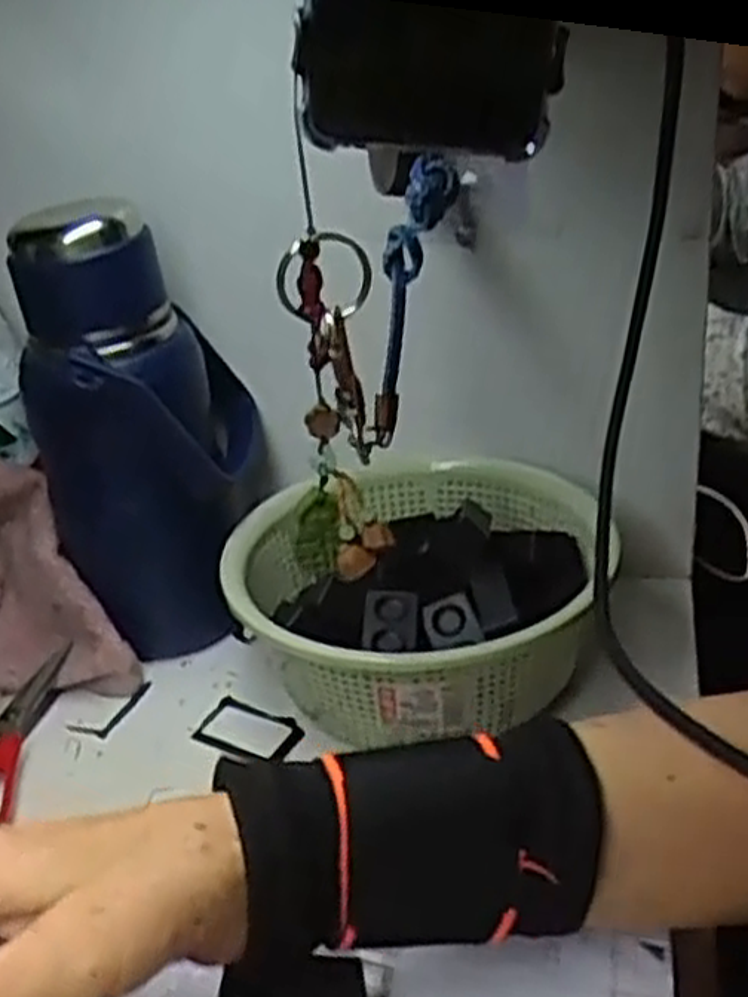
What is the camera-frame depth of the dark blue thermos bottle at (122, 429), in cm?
54.7
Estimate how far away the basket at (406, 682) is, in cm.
52.2
